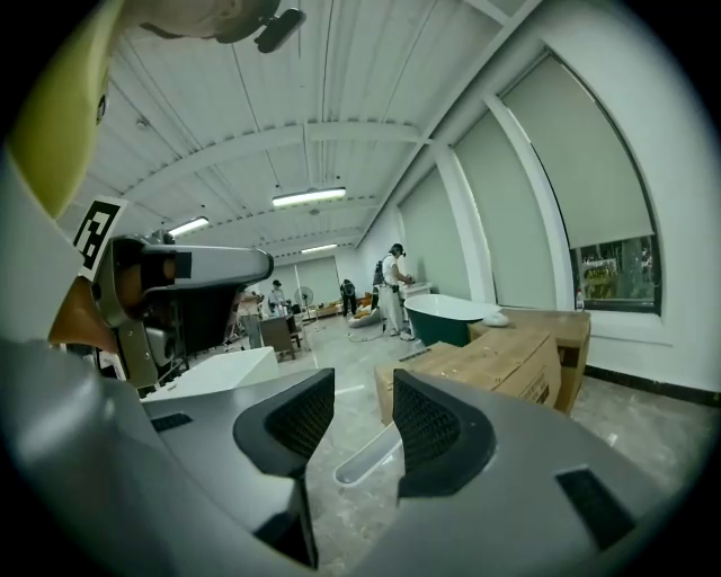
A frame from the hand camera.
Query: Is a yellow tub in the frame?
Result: No.
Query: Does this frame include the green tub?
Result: Yes.
